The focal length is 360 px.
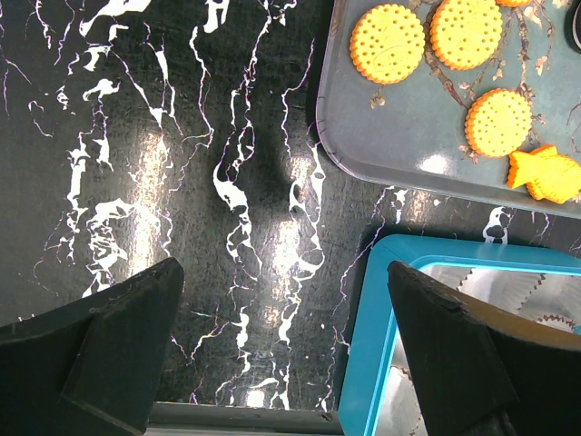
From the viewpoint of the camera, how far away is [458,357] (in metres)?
0.090

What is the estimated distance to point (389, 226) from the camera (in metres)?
0.273

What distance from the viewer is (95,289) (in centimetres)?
24.9

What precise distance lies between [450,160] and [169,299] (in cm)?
22.3

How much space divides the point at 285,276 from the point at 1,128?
208 millimetres

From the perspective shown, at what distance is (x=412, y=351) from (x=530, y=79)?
0.240m

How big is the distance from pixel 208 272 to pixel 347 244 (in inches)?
4.17

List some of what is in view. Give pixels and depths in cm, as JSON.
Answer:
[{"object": "black white-veined marble table", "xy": [182, 182], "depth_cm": 24.1}, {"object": "orange fish-shaped cookie", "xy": [545, 175], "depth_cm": 26.2}]

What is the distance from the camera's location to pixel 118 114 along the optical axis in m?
0.224

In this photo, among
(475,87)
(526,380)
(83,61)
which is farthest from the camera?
(475,87)

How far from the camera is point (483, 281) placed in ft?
0.927

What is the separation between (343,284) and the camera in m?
0.279

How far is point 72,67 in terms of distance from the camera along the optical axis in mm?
214

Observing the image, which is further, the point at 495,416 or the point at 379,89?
the point at 379,89

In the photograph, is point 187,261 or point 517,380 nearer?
point 517,380

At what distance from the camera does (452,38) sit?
228 mm

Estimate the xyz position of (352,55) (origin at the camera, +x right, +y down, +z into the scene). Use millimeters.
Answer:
(39, -107, 227)

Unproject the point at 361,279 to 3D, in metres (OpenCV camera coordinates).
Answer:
(0.055, 0.046, 0.280)
